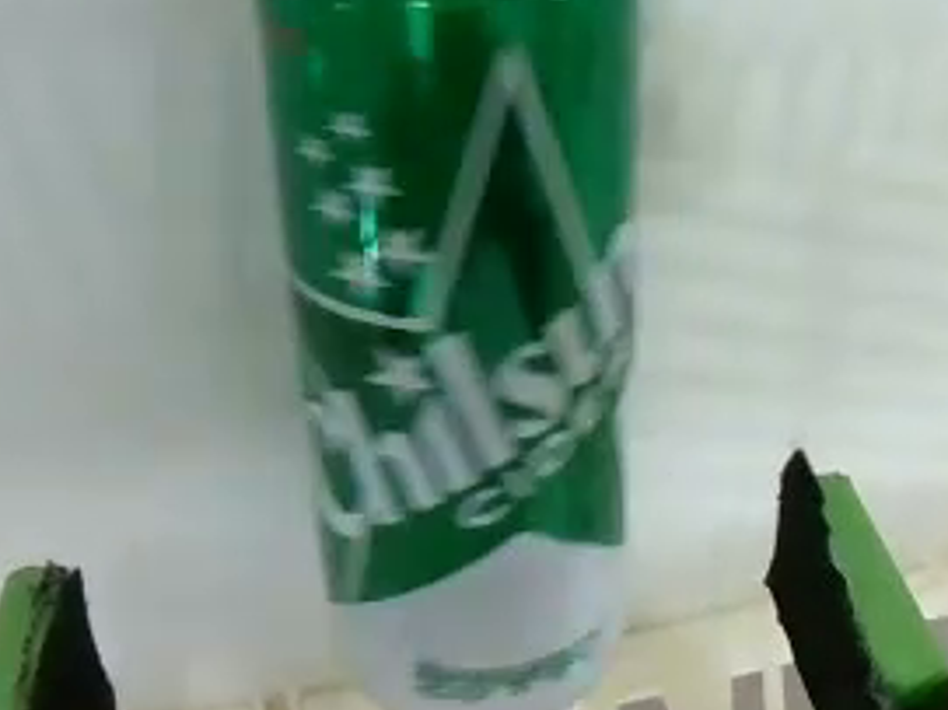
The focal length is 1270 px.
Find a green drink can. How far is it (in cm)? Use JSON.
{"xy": [460, 285], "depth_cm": 17.0}
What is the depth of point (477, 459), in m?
0.181
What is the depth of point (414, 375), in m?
0.177
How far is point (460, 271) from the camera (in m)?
0.169
